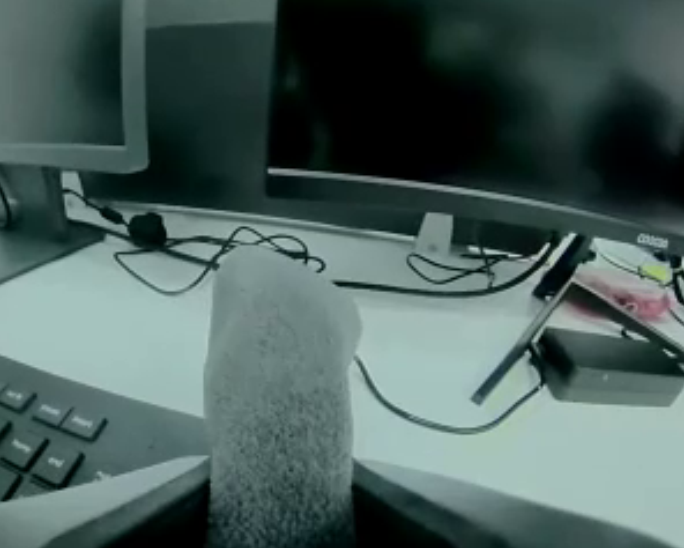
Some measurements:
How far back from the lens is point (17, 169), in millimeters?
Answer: Point (17, 169) lies at roughly 281 mm from the camera.
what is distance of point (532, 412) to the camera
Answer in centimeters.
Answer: The depth of point (532, 412) is 20.8 cm.
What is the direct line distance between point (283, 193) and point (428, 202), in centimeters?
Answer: Going straight from point (283, 193) to point (428, 202) covers 8.7 cm.
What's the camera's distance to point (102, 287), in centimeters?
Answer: Measured from the camera, point (102, 287) is 25.7 cm away.
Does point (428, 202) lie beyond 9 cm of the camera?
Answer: yes
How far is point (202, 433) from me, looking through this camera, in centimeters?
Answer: In this image, the depth of point (202, 433) is roughly 12.8 cm.
